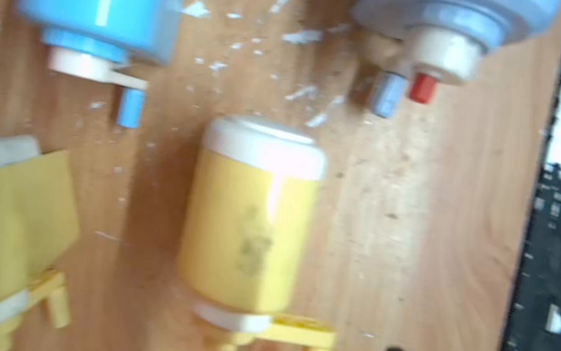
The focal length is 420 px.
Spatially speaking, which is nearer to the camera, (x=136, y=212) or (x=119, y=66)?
(x=119, y=66)

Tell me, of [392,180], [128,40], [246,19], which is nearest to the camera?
[128,40]

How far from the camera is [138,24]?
148mm

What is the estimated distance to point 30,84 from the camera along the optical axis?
0.21 meters

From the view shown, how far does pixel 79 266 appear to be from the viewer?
0.738 feet

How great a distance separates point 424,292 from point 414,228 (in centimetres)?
3.2

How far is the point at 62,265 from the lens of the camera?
0.734ft

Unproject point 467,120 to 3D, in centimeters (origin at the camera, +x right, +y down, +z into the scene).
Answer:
(9.1, -2.8, 24.3)

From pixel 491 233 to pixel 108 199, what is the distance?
0.664 ft

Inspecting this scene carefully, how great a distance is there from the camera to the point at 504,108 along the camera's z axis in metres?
0.24

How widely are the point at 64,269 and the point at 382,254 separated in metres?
0.17

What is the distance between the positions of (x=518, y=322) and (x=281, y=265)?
16.5 cm

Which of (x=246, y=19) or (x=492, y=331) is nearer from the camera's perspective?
(x=246, y=19)

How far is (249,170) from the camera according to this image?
0.482ft

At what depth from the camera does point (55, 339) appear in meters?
0.23

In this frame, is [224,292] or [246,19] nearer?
[224,292]

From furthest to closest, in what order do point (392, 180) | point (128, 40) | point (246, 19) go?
1. point (392, 180)
2. point (246, 19)
3. point (128, 40)

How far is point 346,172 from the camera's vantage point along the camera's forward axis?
0.24 m

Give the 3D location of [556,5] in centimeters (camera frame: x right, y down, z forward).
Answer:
(8.8, -5.4, 15.9)

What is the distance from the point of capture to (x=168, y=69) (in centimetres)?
21.8

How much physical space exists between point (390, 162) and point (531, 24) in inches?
3.72

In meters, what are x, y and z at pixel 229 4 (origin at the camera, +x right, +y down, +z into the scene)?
(-0.028, -0.086, 0.219)

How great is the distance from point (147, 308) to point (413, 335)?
0.14m
